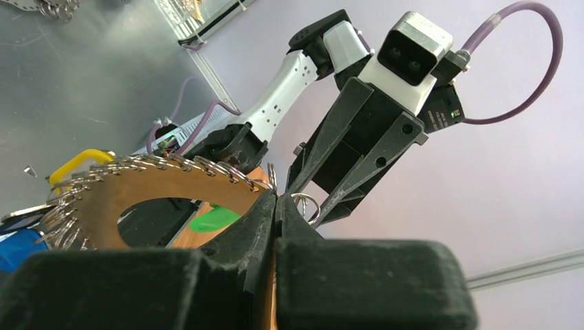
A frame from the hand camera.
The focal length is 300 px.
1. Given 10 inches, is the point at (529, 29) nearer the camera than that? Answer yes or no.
no
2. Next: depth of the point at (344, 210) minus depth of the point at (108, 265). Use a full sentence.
Relative to the point at (108, 265), the point at (344, 210) is further back by 8.3 inches.
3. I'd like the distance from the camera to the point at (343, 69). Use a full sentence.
The camera is separated from the point at (343, 69) by 16.5 inches.
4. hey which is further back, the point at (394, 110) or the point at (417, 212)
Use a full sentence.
Checking the point at (394, 110) against the point at (417, 212), the farther from the camera turns out to be the point at (417, 212).
